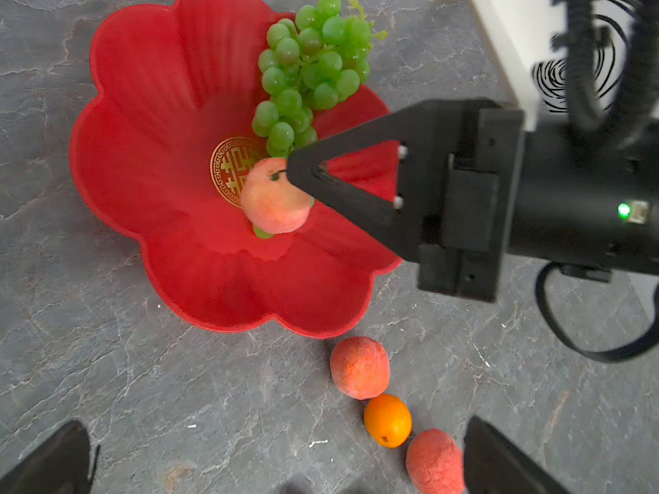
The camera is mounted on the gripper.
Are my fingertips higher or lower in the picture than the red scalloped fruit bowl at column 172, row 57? lower
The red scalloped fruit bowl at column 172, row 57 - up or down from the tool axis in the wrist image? up
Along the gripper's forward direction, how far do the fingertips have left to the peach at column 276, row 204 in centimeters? 14.3 centimetres
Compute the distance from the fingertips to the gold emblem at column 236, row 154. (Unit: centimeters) 24.9 centimetres
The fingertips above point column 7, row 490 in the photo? yes
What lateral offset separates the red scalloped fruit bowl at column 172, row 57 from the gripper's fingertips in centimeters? left by 7.8 centimetres
